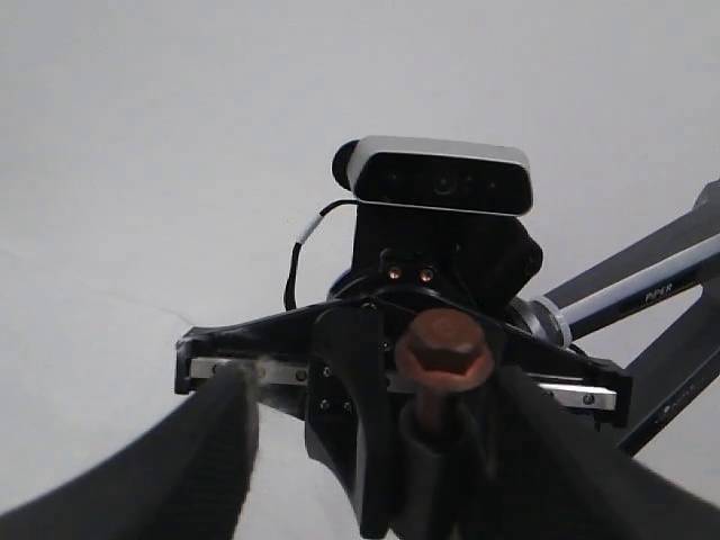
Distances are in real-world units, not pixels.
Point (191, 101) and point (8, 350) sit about 305 millimeters from each other.
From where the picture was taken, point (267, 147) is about 614 millimeters away.
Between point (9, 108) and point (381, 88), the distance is 407 millimeters.
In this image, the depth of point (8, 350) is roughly 540 millimeters.
